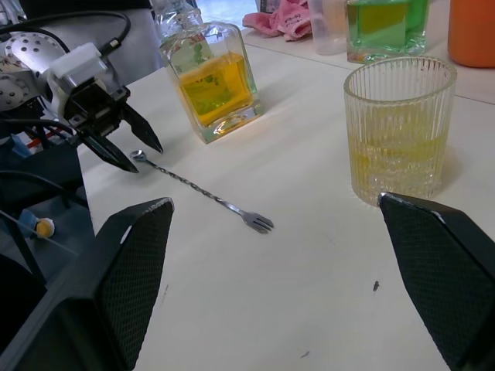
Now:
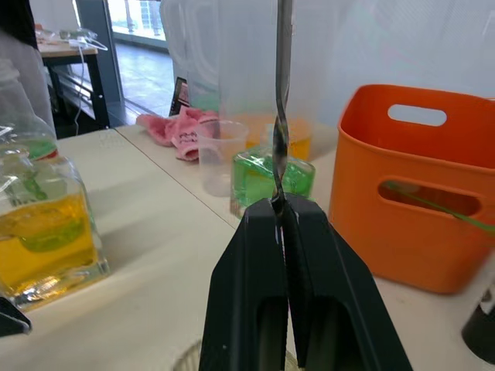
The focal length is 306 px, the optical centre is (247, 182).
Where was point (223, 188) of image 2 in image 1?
[338, 49]
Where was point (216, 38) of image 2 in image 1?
out of view
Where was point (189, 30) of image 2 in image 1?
out of view
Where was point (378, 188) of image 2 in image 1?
out of view
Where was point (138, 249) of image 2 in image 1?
[279, 97]
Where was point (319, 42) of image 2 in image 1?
out of view
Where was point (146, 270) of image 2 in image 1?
[290, 106]
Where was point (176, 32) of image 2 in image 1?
out of view
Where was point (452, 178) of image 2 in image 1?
out of view
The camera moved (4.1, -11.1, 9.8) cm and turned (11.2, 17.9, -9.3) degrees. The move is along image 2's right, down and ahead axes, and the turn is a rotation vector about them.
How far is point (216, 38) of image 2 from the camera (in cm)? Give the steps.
Same point in image 1: out of view, so can't triangulate
Depth ≈ 47.6 cm
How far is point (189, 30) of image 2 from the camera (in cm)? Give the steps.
Same point in image 1: out of view, so can't triangulate
Depth ≈ 50.0 cm
